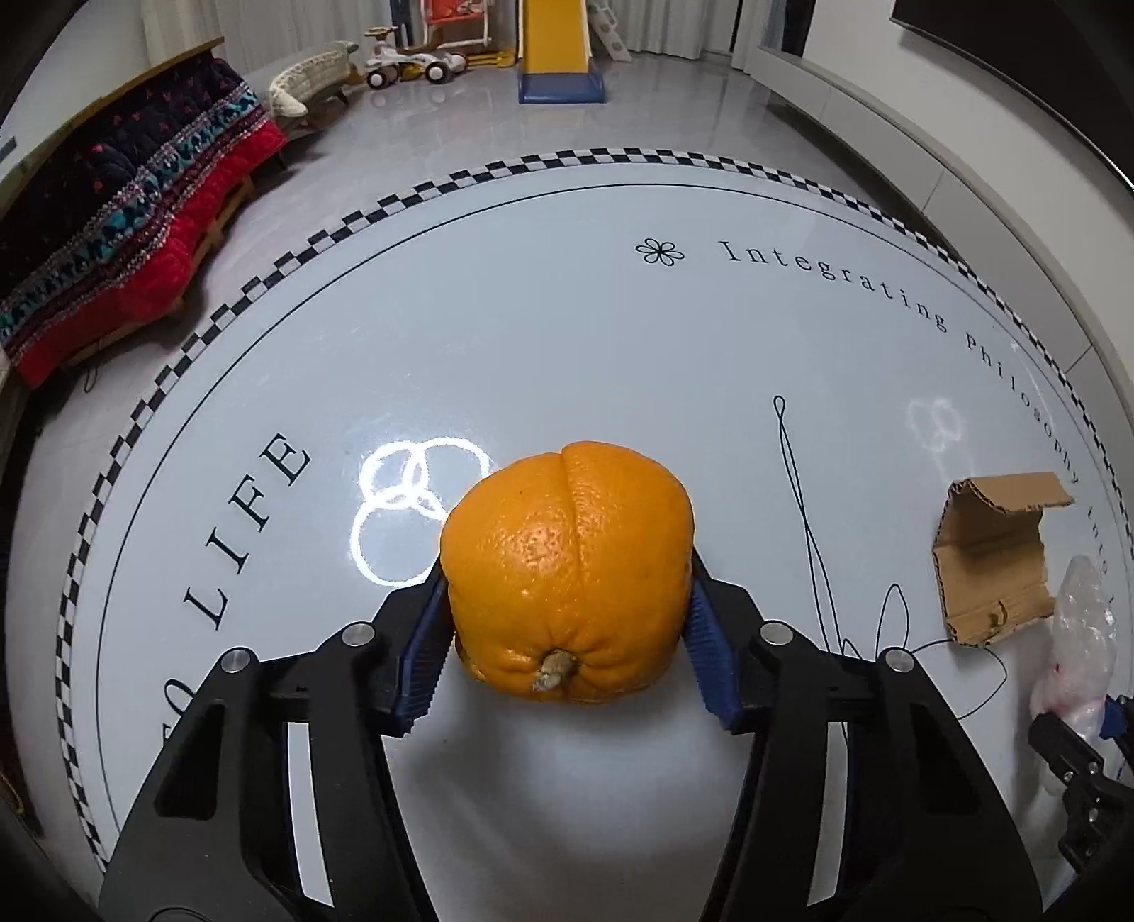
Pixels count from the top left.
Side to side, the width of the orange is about 5.6 centimetres.
